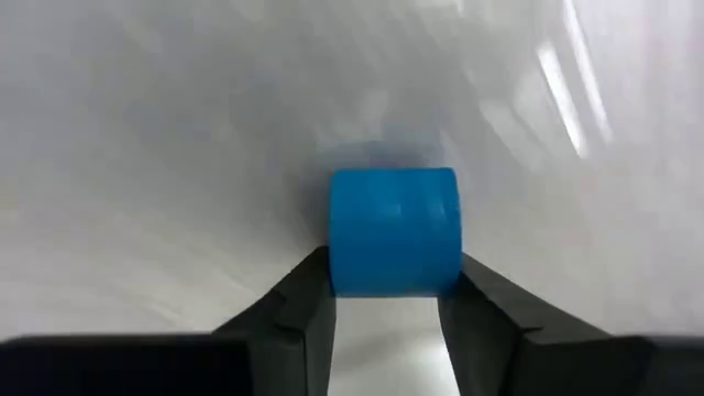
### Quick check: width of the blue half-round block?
Roughly 2.9 cm.

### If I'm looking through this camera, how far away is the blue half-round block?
Roughly 7.9 cm.

